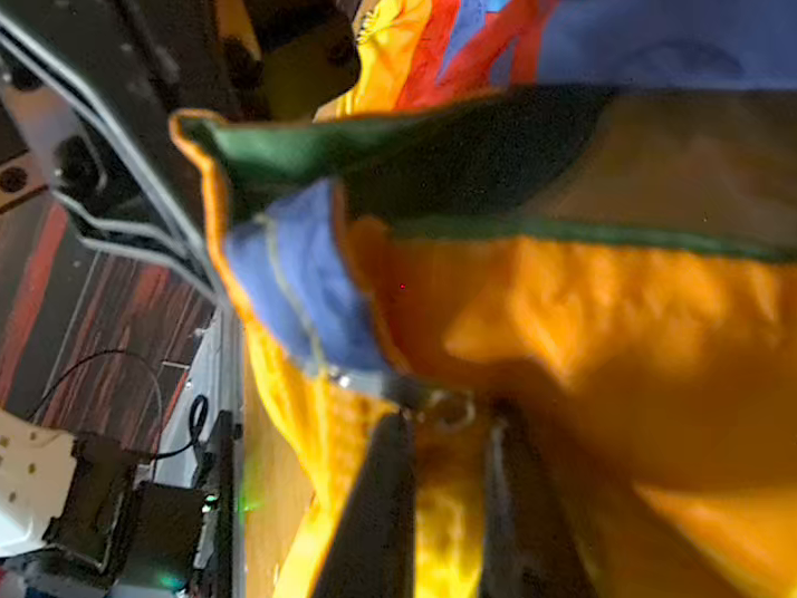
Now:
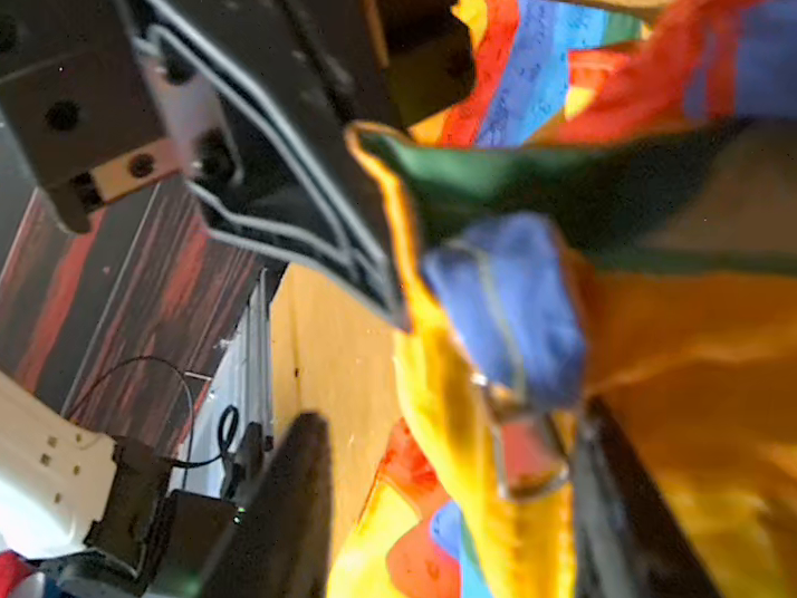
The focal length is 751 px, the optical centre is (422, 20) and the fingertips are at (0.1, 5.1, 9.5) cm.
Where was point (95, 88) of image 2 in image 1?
out of view
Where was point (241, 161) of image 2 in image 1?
[103, 165]
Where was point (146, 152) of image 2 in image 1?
[16, 165]
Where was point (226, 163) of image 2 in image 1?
[89, 169]
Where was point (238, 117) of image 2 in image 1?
[83, 120]
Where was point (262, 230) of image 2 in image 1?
[126, 233]
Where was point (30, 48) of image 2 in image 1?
out of view
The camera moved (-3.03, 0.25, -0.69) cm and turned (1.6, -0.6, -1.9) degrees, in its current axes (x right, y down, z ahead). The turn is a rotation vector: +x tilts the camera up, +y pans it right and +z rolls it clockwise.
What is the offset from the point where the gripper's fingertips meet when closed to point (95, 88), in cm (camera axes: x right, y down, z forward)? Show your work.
Same point in image 1: out of view, so can't triangulate
Depth ≈ 14.9 cm
Right of the camera = (x - centre x) * depth / focal length = (95 - 422) * 14.9 / 751 = -6.5 cm
Down from the camera = (y - centre y) * depth / focal length = (88 - 20) * 14.9 / 751 = 1.3 cm
Offset = (right, down, depth) - fingertips = (-6.5, 1.3, 14.9) - (0.1, 5.1, 9.5) = (-6.6, -3.8, 5.4) cm
Would the fingertips close on that exact spot? no
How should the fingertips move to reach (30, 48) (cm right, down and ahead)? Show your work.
Same point in image 1: out of view, so can't triangulate
Depth ≈ 13.8 cm
Right of the camera = (x - centre x) * depth / focal length = (30 - 422) * 13.8 / 751 = -7.2 cm
Down from the camera = (y - centre y) * depth / focal length = (48 - 20) * 13.8 / 751 = 0.5 cm
Offset = (right, down, depth) - fingertips = (-7.2, 0.5, 13.8) - (0.1, 5.1, 9.5) = (-7.3, -4.6, 4.3) cm
Would the fingertips close on that exact spot? no
